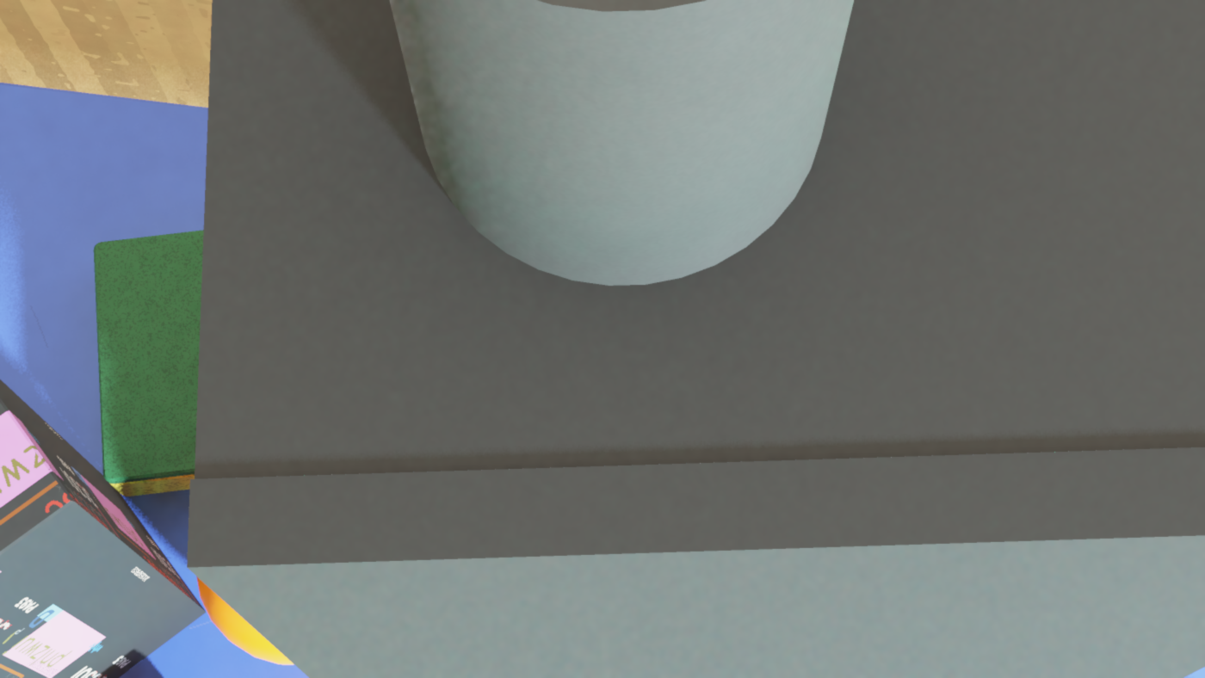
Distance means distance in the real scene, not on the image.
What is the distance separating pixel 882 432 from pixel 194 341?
55.6 centimetres

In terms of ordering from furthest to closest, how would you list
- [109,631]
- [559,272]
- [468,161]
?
1. [109,631]
2. [559,272]
3. [468,161]

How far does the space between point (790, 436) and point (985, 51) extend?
0.227ft

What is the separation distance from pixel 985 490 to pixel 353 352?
0.09 metres

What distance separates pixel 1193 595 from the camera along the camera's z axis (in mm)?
318

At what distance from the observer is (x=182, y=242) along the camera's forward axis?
80.6 cm

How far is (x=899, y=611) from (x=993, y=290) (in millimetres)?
67

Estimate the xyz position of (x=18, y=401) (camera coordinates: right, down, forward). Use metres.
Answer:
(-0.201, 0.021, 0.660)

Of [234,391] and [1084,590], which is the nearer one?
[234,391]

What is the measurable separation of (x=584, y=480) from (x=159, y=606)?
1.640 ft

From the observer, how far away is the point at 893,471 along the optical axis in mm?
275

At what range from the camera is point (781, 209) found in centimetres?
28.6

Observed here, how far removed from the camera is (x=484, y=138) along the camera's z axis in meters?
0.25

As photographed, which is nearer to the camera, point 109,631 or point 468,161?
point 468,161

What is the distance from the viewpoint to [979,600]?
1.037ft

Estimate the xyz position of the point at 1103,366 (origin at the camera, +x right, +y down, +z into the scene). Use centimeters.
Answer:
(7.3, 0.4, 28.0)

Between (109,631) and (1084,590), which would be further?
(109,631)

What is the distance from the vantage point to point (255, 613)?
1.009 feet

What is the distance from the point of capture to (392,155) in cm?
29.2

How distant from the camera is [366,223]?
0.945 feet

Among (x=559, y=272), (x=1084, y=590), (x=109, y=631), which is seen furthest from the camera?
(x=109, y=631)

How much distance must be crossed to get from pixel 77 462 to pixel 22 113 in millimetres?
216

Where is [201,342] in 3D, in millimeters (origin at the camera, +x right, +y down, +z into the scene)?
(-59, 1, 283)
